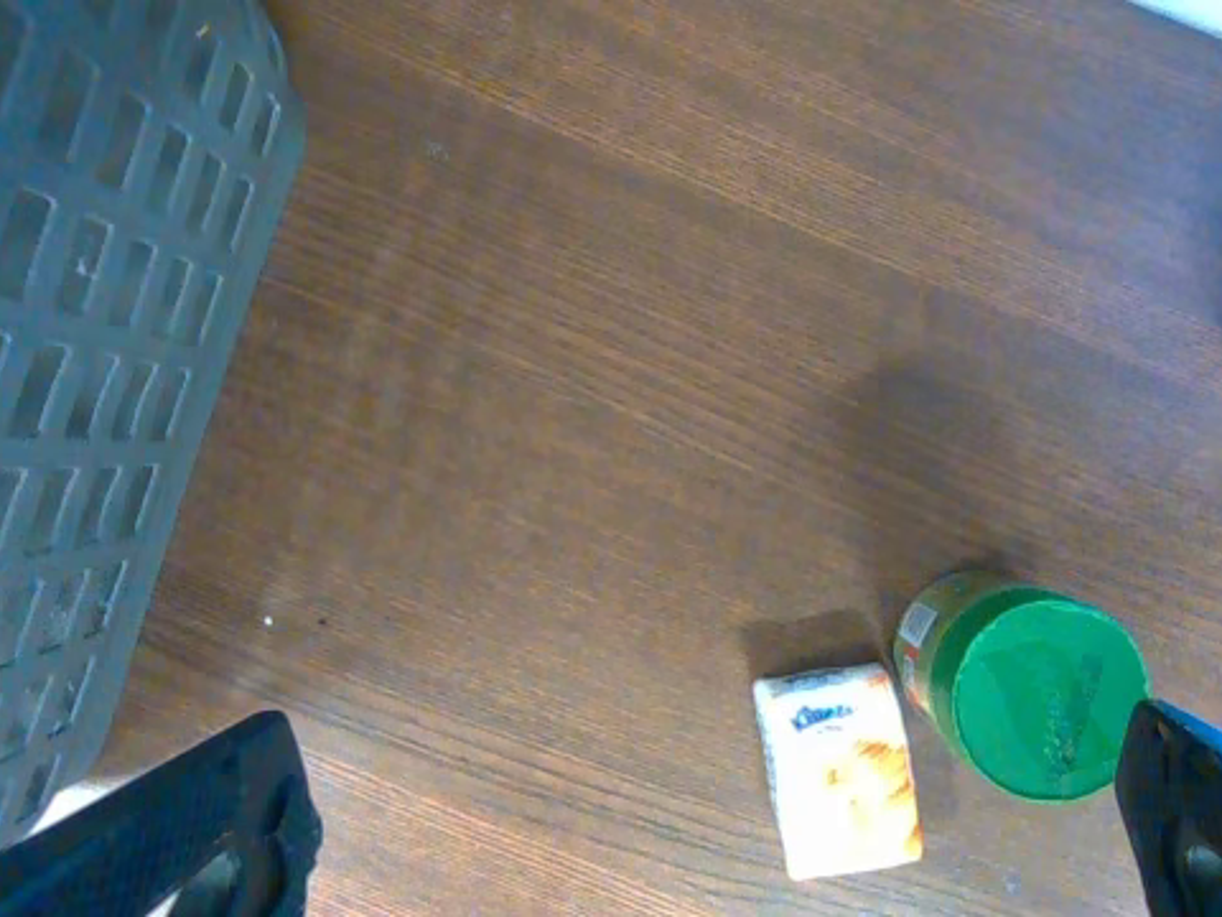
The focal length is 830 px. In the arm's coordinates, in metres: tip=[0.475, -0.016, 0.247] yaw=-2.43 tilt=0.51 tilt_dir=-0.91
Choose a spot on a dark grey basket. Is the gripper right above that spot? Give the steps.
Dark grey basket: at (100, 113)
Spot straight below the gripper: (697, 574)
Gap right in the image ≈ -0.161 m
Gap up in the image ≈ 0.131 m
Image right, in the arm's axes = (cos(yaw), sin(yaw)) = (cos(-2.43), sin(-2.43)) = (-0.757, -0.653)
Image up, in the arm's axes = (-sin(yaw), cos(yaw)) = (0.653, -0.757)
Move = gap right · image right + gap up · image up = -0.161 · (-0.757, -0.653) + 0.131 · (0.653, -0.757) = (0.207, 0.006) m
Goal = tip + move = (0.475, -0.016) + (0.207, 0.006) = (0.682, -0.010) m
Distance to move = √(0.207² + 0.006²) = 0.207 m
Lined up (within 0.02 m)? 0.207 ≥ 0.02, so no
